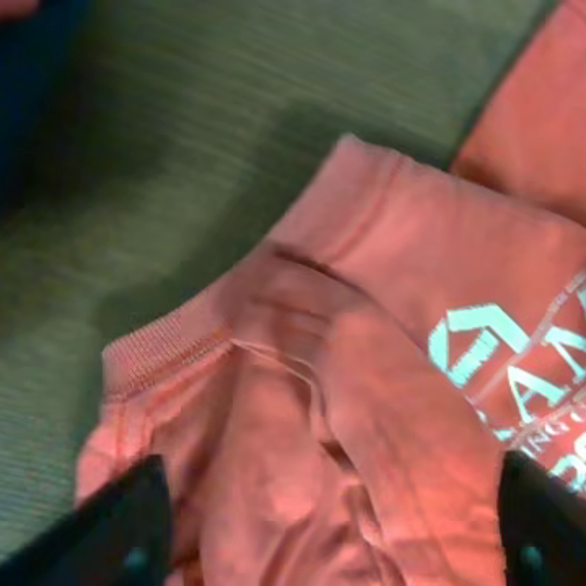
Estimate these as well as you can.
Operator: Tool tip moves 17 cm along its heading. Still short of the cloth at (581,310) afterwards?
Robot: no
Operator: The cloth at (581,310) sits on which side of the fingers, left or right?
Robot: right
